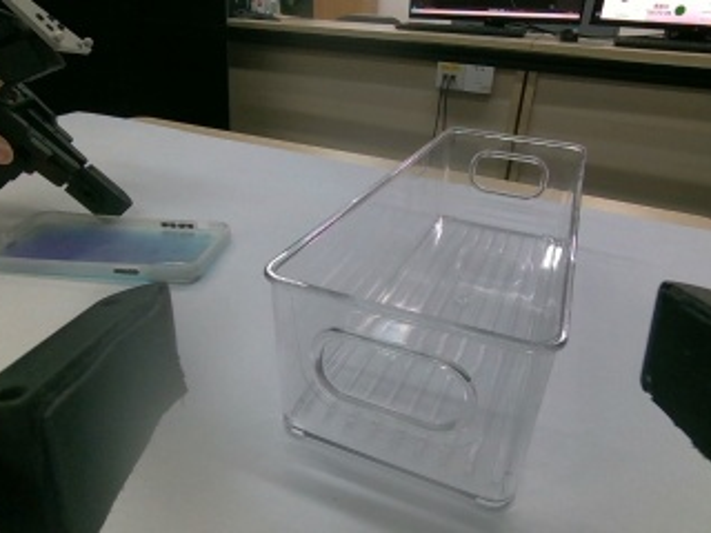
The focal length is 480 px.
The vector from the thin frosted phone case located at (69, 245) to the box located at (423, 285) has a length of 234 millimeters.
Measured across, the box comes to 98 millimeters.
